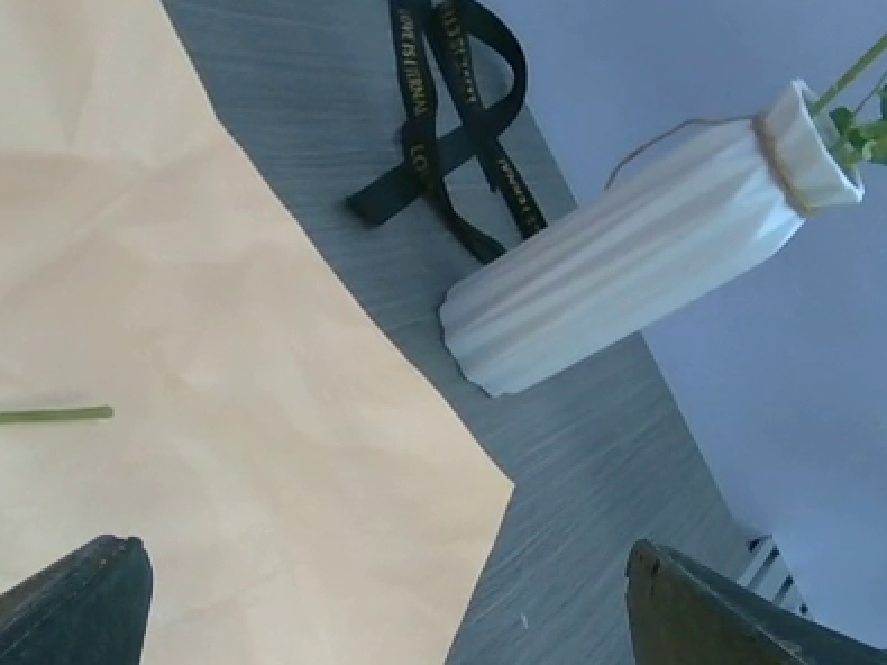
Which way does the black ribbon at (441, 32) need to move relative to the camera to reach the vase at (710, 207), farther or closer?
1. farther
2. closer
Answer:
2. closer
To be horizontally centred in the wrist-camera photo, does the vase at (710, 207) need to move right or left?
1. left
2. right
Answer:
1. left
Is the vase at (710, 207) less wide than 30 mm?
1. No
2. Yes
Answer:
1. No
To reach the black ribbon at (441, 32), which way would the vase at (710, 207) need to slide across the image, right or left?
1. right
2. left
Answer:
2. left
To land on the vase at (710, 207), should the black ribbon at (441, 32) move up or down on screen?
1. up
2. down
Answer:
2. down
